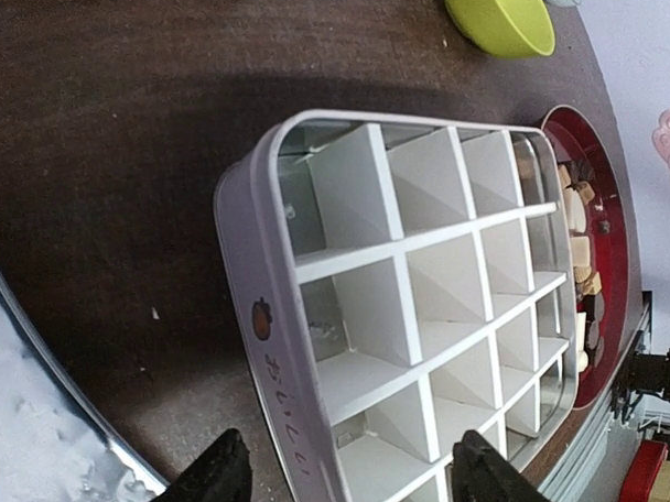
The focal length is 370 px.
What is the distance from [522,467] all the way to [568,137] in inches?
13.42

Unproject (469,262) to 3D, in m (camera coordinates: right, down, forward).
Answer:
(0.058, 0.005, 0.152)

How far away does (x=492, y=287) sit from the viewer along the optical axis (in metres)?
0.193

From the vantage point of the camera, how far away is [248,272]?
11.9 cm

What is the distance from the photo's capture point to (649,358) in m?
0.428

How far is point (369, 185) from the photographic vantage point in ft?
0.421

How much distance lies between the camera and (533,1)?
242mm

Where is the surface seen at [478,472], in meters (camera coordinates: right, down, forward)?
(0.033, 0.052, 0.071)

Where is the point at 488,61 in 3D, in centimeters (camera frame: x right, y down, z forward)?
(12.7, -16.0, 26.5)

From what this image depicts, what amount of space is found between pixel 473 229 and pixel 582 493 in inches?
19.35

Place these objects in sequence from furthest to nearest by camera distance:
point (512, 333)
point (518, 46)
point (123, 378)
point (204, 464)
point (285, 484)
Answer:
1. point (518, 46)
2. point (512, 333)
3. point (285, 484)
4. point (123, 378)
5. point (204, 464)

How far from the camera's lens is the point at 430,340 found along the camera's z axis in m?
0.148

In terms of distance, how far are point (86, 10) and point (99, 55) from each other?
2.6cm

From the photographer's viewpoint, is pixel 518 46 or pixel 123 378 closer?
pixel 123 378

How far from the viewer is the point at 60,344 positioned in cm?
10.5

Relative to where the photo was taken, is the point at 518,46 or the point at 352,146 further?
the point at 518,46

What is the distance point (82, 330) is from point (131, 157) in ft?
0.218

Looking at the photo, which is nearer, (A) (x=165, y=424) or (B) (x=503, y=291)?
(A) (x=165, y=424)

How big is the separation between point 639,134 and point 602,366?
47.9 cm

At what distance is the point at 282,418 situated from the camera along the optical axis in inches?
5.05

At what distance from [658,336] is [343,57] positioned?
0.826 metres

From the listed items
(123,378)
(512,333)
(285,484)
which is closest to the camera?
(123,378)

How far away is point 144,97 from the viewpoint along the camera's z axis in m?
0.127
